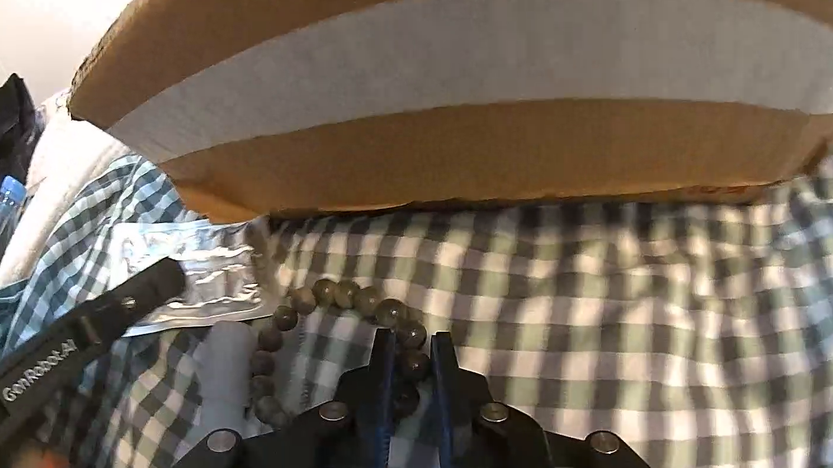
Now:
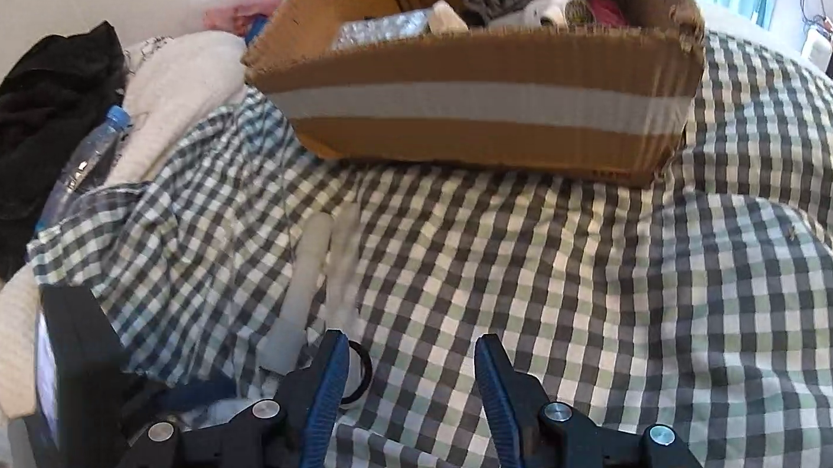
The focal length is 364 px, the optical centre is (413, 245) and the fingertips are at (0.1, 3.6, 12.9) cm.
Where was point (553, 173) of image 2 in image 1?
[627, 200]
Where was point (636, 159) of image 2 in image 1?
[787, 162]
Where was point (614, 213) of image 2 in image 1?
[721, 252]
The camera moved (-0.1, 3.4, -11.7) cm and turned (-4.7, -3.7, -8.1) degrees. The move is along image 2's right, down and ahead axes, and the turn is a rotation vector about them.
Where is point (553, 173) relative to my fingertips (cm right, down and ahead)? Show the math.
In image 1: (627, 200)
Lens distortion: too large to triangulate
Depth ≈ 23.4 cm
Right of the camera ≈ 9.6 cm
Down from the camera ≈ -4.9 cm
Offset = (right, down, depth) − fingertips = (9.6, -4.9, 23.4) − (0.1, 3.6, 12.9) = (9.5, -8.5, 10.5) cm
Between the fingers? no
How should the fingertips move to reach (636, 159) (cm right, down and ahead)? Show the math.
In image 1: (787, 162)
Lens distortion: too large to triangulate
Depth ≈ 17.4 cm
Right of the camera ≈ 12.6 cm
Down from the camera ≈ -4.9 cm
Offset = (right, down, depth) − fingertips = (12.6, -4.9, 17.4) − (0.1, 3.6, 12.9) = (12.5, -8.5, 4.5) cm
Between the fingers? no
